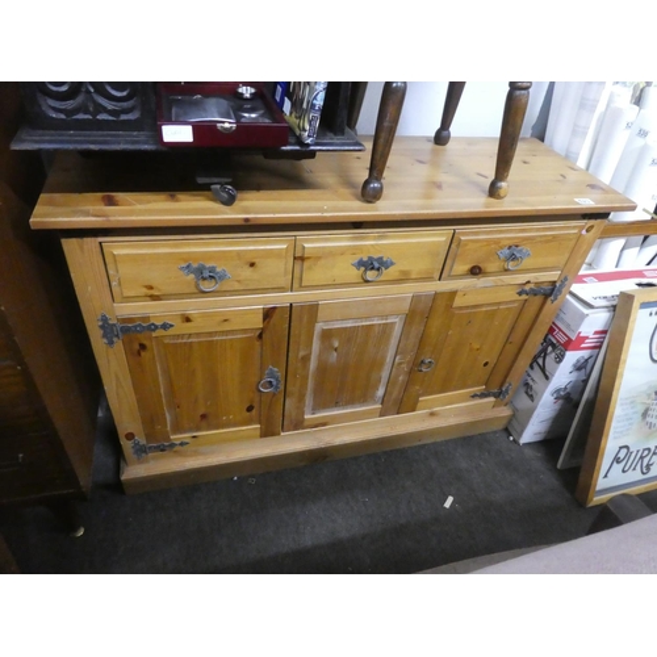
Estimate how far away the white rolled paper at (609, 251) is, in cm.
151.6
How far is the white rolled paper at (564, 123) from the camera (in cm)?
139.6
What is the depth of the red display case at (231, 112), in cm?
84.2
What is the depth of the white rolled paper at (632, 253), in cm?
156.6
